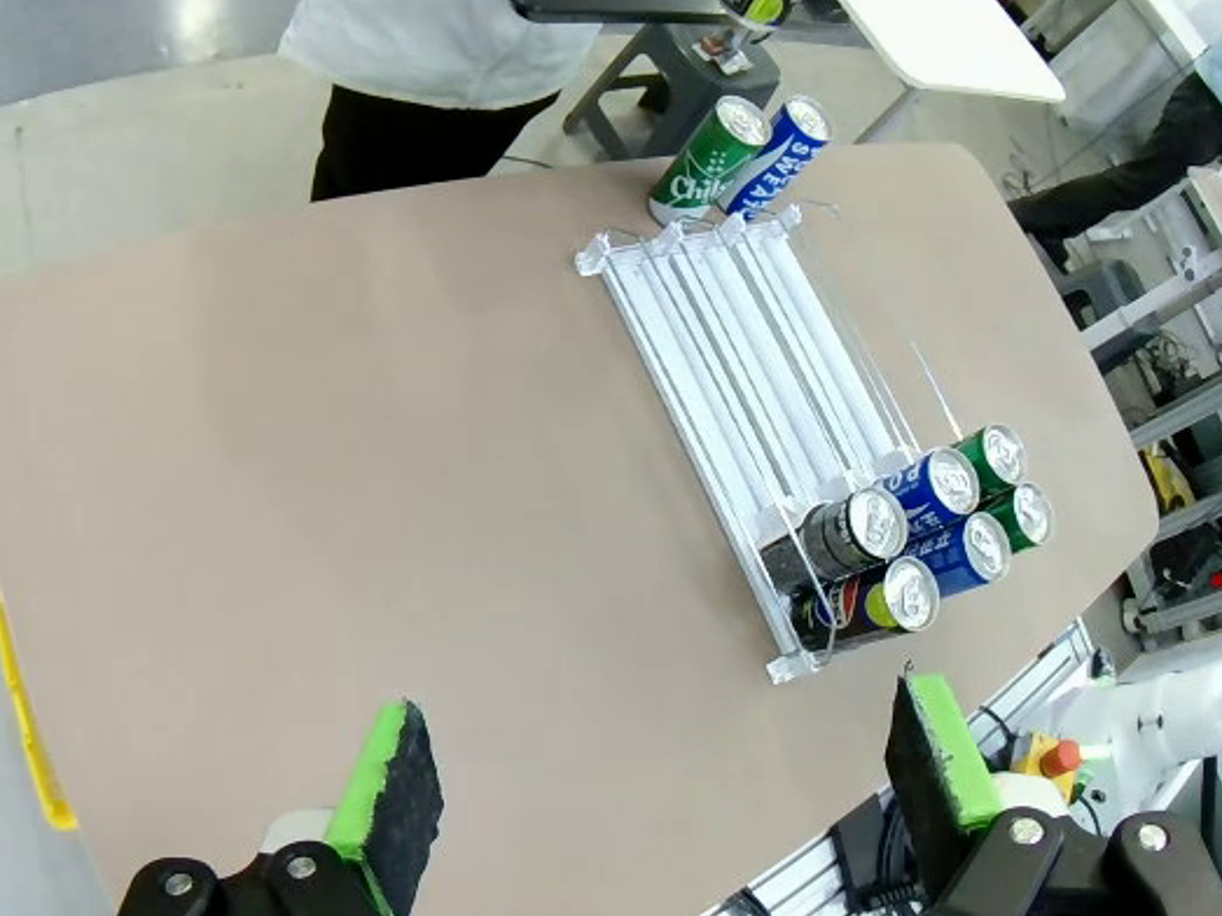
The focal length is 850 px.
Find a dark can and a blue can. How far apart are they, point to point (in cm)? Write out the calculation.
Dark can: at (849, 533), depth ≈ 54.8 cm
Blue can: at (938, 491), depth ≈ 56.8 cm
Difference in the image plane ≈ 7.8 cm
Depth difference = 56.8 − 54.8 = 2.0 cm
Straight-line distance = √(difference in the image plane² + depth difference²) = √(7.8² + 2.0²) = 8.1 cm
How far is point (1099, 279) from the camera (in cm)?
220.2
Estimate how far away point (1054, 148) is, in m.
3.388
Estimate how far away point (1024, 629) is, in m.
0.766
